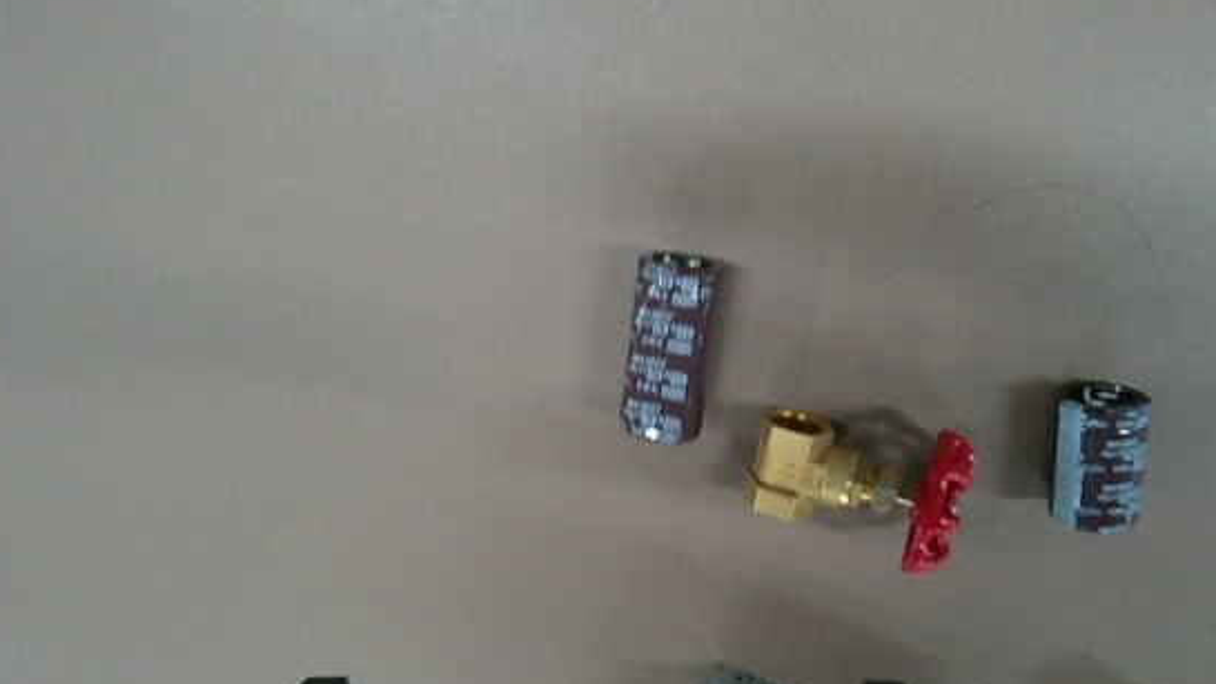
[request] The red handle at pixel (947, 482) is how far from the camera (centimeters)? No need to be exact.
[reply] 29cm.
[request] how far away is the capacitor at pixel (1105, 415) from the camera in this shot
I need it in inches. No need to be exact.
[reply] 11in.
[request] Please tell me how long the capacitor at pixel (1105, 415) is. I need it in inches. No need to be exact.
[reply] 2in.
